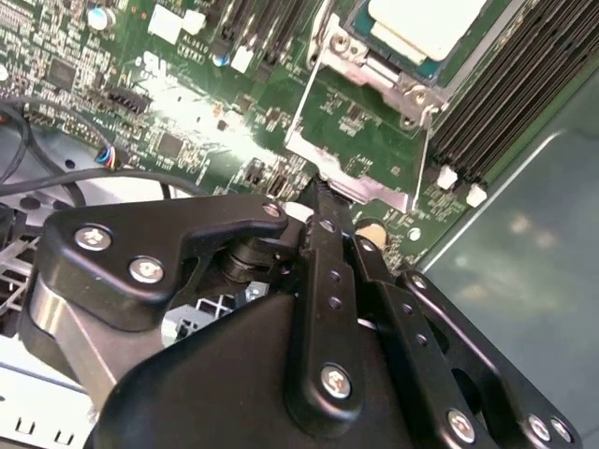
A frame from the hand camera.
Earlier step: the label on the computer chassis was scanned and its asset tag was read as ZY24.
Operator: Checking: how far is the point at (266, 110) from my camera right now? No need to be exact. Write numbers in words.
Robot: One hundred eighty-six millimetres.
Operator: If I'm looking through this camera, how far away is the cpu located at (426, 22)? No need to be exact. Write numbers in words.
Robot: One hundred fifty-nine millimetres.
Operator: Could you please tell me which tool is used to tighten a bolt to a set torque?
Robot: A torque wrench
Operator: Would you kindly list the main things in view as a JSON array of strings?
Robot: ["black gripper", "green circuit board", "processor", "metal levers", "memory slots", "cables", "screws"]
Operator: Say which is more distant from the camera: the point at (577, 165) or the point at (557, 268).
Robot: The point at (557, 268).
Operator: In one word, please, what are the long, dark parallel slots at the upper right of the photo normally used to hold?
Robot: Memory
Operator: Determine the distance from the point at (266, 110) to the cpu located at (426, 22). No need to be exact. Write numbers in words.
Robot: Eighty-two millimetres.
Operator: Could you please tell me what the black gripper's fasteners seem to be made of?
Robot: They seem to be made of shiny, silver-coloured metal.
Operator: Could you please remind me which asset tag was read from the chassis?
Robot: Asset tag ZY24
